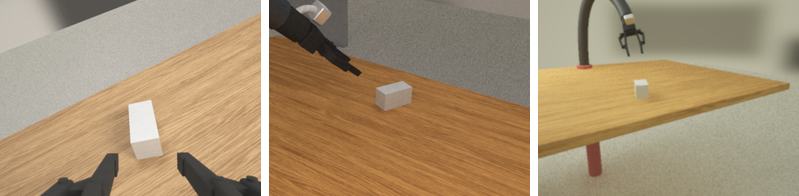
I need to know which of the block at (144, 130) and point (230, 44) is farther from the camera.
point (230, 44)
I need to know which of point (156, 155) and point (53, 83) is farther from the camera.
point (53, 83)
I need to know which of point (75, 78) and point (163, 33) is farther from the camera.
point (163, 33)
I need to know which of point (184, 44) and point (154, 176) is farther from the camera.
point (184, 44)
